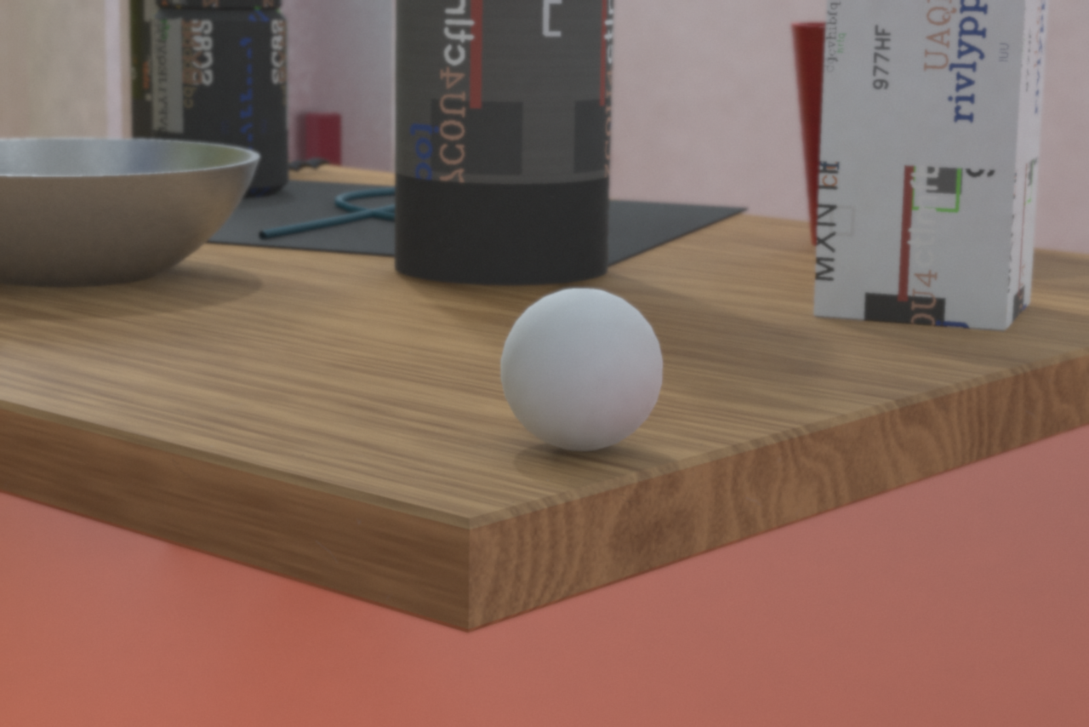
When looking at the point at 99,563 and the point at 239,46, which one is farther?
the point at 99,563

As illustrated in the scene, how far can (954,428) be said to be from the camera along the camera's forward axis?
0.674 meters

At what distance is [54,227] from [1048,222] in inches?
149.08

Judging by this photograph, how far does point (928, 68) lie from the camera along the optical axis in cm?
75.9

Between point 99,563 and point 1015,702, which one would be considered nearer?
point 1015,702

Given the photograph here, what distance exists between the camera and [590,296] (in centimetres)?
56.4

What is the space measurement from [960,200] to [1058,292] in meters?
0.114

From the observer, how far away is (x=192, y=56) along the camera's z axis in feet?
3.542

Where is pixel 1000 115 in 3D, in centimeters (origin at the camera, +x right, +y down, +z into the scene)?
(16.0, -8.7, 75.3)

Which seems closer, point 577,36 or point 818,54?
point 577,36

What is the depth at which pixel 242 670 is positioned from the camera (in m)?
2.382

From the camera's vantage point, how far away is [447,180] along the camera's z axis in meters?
0.838

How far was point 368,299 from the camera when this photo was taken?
812 millimetres

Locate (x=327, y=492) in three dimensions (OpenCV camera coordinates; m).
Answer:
(-0.054, 0.032, 0.536)

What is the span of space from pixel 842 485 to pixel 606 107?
0.273 meters

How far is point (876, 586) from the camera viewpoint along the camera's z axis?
2.733 metres

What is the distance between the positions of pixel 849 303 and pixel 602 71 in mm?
144
